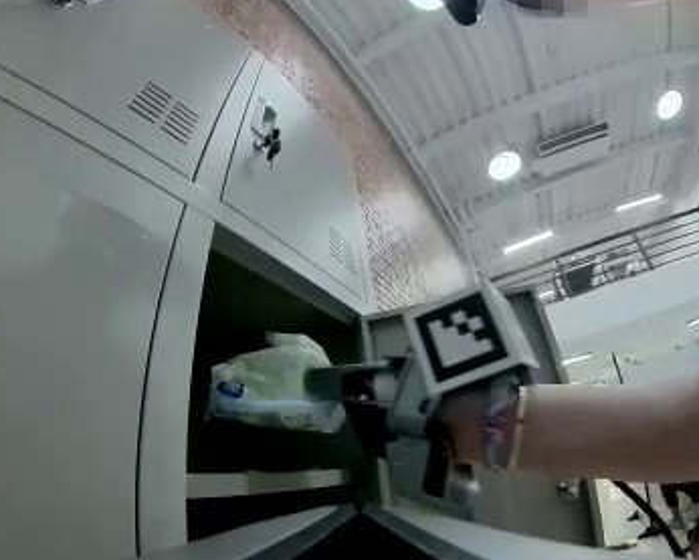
Depth to the surface at (544,215), please.
1: 10.3 feet
2: 3.6 feet
3: 6.1 feet
4: 17.5 feet

4

How far does the surface at (132,247) lie from the point of view of this shot?
1: 0.1 feet
2: 1.4 feet
3: 0.3 feet
4: 0.6 feet

4

Please determine whether the surface at (308,445) is closer to the camera than the surface at (419,148).
1: Yes
2: No

1

Not the pixel distance, the real one: how far is the surface at (308,445) from the surface at (520,346)?
1: 1.2 feet
2: 2.0 feet

1

distance camera the surface at (578,294)
1: 13.4 feet
2: 6.0 feet
3: 9.0 feet

1

Find the real distance, not the image one, between the surface at (544,215) and the surface at (132,247).
1: 39.0 feet
2: 21.4 feet
3: 71.1 feet

2

